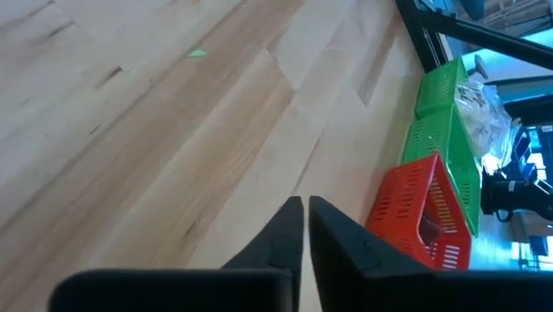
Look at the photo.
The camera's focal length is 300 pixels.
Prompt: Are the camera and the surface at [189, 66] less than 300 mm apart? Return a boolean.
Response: True

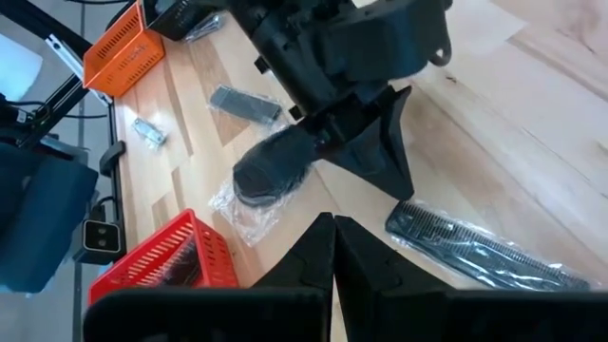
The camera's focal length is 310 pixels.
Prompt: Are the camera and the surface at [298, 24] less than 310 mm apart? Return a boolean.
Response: True

